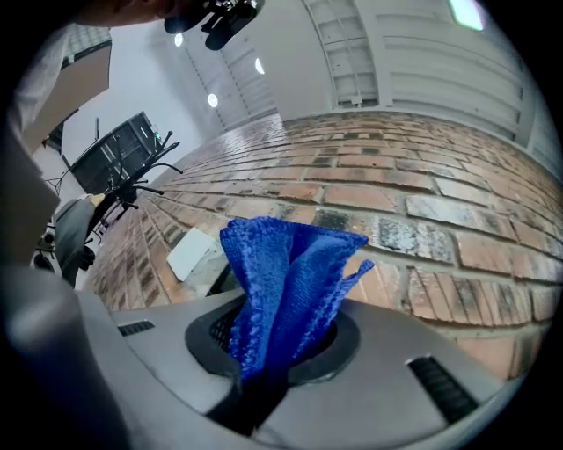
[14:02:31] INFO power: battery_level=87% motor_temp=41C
Question: The spot at (383, 192) vs the spot at (318, 324), which is nearer the lens?
Answer: I'd say the spot at (318, 324).

Question: In three-dimensional space, how far apart are the spot at (319, 272) and the spot at (383, 192)?
Answer: I get 175 millimetres.

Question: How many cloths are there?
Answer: One

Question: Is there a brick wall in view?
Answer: Yes, there is a brick wall in view.

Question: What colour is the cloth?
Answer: Blue

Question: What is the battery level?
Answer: 87%

Question: What is the direct line distance between the cloth at pixel (288, 279) and the spot at (206, 198)?
Answer: About 374 millimetres apart.

Question: depth of the cloth at pixel (288, 279)
Answer: 76 millimetres or so.

